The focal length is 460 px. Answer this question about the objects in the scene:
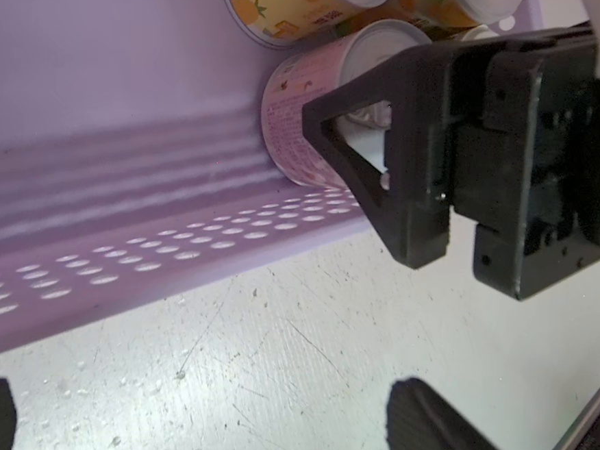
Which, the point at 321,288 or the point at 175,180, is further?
the point at 321,288

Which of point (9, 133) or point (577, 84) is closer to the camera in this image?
point (577, 84)

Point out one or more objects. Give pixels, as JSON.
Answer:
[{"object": "pink can", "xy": [298, 104]}, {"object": "basket", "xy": [107, 259]}]

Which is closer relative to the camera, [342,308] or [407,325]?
[342,308]

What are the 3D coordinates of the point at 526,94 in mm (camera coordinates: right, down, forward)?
(59, -34, 136)

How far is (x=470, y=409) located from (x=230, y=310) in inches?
8.61

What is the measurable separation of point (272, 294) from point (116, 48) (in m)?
0.149

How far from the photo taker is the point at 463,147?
0.153m

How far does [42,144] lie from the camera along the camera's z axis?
0.179m

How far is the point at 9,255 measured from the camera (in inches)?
6.74

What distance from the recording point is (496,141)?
14.6cm

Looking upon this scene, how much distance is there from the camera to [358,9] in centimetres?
22.6

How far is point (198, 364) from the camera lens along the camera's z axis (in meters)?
0.235

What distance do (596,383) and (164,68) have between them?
485mm

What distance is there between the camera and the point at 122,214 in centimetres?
20.6

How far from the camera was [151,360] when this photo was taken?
0.717ft

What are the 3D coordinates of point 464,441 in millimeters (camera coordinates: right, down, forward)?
(25, 31, 88)

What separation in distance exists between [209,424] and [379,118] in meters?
0.160
